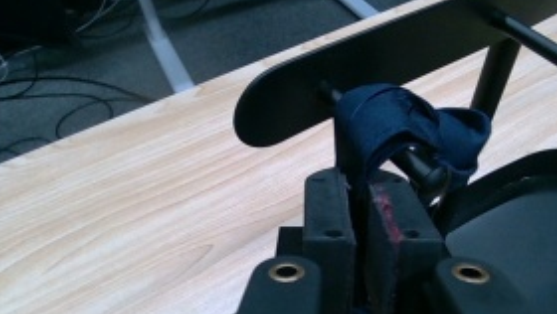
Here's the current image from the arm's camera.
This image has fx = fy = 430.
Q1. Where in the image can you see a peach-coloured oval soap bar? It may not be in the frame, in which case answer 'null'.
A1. null

Q2. Say the depth of point (313, 161). In cm, please. Reply in plain English.
A2. The camera is 34.7 cm from point (313, 161).

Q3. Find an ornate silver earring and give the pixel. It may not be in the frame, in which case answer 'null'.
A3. null

Q4. At which pixel can you see any bar, and how far away, in cm? It may not be in the frame, in which case answer 'null'.
A4. (446, 32), 12.7 cm

Q5. distance from camera to point (251, 269) in cm? Reply in plain English.
A5. It's 28.9 cm away.

